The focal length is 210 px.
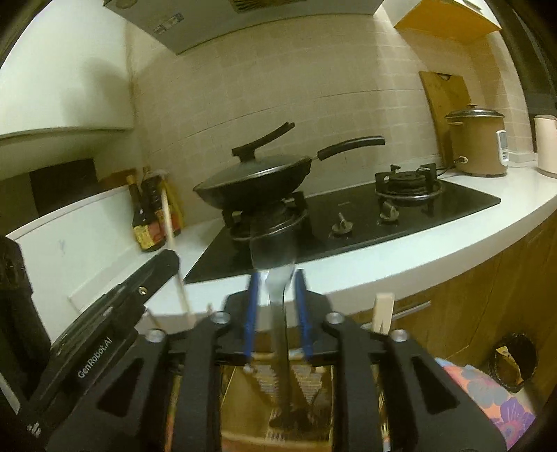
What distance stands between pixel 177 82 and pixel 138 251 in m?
0.69

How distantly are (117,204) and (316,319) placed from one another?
77.7 cm

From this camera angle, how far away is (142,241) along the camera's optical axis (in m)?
0.62

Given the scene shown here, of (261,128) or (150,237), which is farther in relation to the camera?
(261,128)

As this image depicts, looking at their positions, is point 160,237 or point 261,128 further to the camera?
point 261,128

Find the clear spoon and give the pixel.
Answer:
(279,289)

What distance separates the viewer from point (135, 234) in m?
0.62

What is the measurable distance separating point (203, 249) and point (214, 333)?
503mm

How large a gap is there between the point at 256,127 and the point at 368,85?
1.589 ft

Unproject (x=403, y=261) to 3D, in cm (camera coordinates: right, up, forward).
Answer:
(17.8, -4.9, 26.1)

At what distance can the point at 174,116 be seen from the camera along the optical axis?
72.0 cm

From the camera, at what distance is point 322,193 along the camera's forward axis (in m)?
0.78

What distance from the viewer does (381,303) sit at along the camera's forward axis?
119 millimetres

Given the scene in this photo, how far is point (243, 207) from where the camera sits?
49.4cm

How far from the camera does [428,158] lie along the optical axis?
0.73m

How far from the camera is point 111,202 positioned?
560mm

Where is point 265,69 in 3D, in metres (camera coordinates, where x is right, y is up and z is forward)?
(-0.046, 0.600, 0.655)
